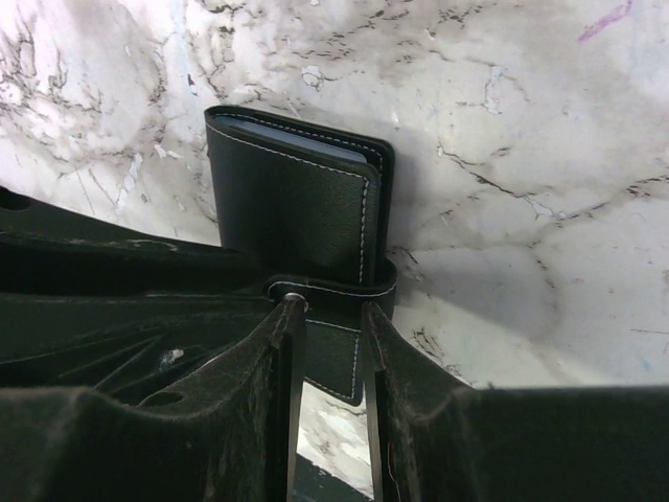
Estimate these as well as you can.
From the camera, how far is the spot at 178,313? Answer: Approximately 13.9 centimeters
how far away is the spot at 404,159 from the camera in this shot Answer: Approximately 14.0 centimeters
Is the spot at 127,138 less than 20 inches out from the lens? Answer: Yes
